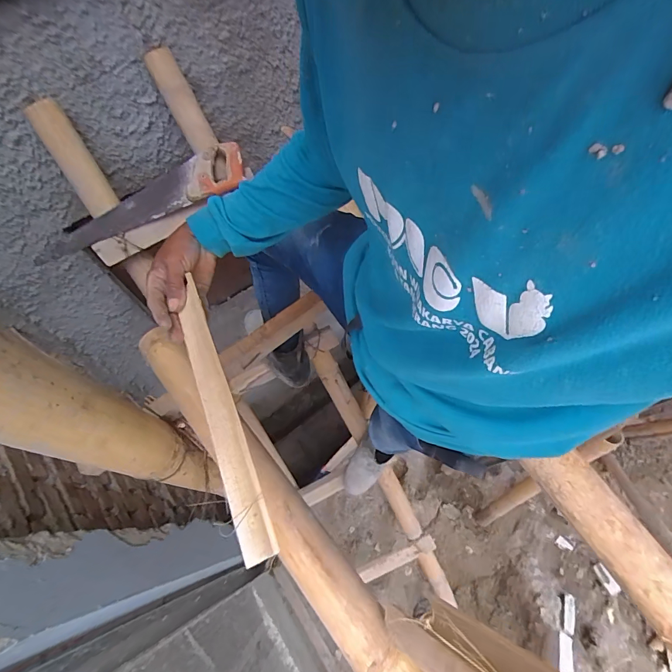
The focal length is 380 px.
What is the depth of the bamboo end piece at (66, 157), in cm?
77.0
